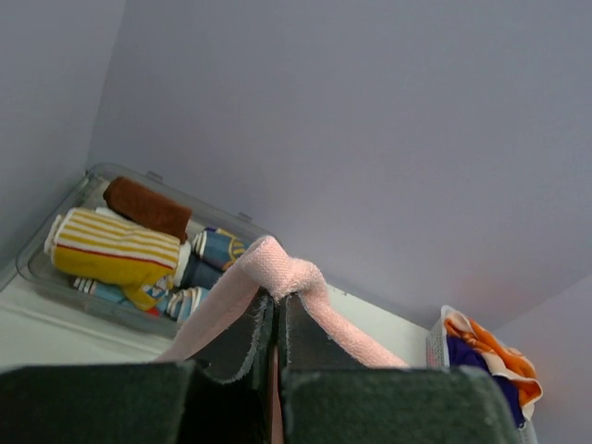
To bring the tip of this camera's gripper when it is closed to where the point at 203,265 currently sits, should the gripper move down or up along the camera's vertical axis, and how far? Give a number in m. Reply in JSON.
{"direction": "down", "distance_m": 0.054}

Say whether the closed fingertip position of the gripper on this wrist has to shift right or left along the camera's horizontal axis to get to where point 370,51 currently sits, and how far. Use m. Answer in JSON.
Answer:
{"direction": "right", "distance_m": 0.122}

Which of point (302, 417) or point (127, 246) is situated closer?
point (302, 417)

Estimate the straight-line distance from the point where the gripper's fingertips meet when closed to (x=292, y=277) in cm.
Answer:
1.4

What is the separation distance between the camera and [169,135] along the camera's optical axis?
70.7 centimetres

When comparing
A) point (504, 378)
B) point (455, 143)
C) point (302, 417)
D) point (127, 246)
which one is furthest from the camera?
point (504, 378)

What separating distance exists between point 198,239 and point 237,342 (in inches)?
25.53

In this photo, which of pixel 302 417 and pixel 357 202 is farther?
pixel 357 202

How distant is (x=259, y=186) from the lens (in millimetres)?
774

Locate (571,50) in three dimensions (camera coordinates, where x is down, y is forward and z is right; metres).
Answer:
(-0.286, 0.584, 0.441)

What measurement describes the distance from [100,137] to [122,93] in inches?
4.49

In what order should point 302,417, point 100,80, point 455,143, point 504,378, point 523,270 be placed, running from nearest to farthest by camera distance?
point 302,417
point 100,80
point 455,143
point 504,378
point 523,270

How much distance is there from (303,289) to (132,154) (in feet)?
2.343

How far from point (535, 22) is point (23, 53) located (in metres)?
0.706

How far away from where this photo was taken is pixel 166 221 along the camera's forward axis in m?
0.658

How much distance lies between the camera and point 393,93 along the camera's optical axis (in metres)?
0.638

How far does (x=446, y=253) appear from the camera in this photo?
2.905 ft

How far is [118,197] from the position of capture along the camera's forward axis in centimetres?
64.3

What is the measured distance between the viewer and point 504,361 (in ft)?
2.710

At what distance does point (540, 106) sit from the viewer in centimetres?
64.4

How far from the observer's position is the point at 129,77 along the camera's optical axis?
641 mm

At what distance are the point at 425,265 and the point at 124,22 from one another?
0.815 meters

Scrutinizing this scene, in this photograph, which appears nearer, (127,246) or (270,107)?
(127,246)

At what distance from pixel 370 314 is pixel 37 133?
81.3cm

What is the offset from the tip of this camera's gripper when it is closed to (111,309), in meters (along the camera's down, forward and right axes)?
(0.104, 0.395, -0.281)

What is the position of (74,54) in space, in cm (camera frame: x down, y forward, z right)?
(-23.9, 49.7, -31.8)

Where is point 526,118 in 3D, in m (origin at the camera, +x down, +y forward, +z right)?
(-0.196, 0.659, 0.415)
